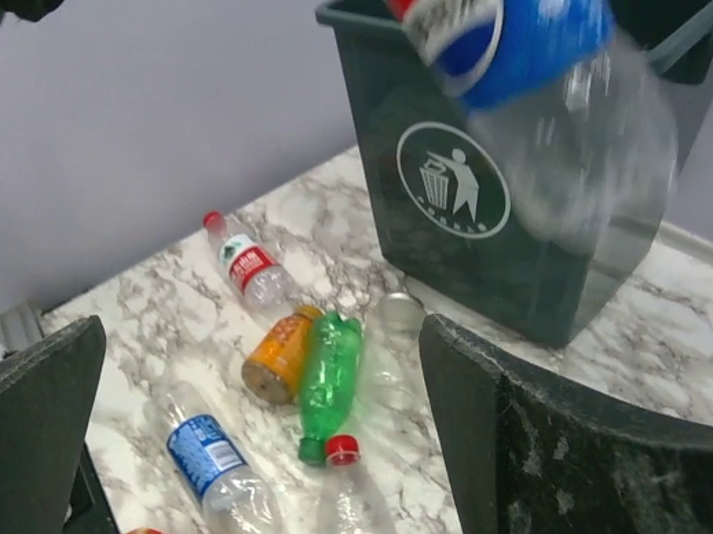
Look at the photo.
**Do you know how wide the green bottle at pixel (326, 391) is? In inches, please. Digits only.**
2.2

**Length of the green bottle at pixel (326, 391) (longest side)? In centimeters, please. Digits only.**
15.7

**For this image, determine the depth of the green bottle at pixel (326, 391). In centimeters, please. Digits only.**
54.8

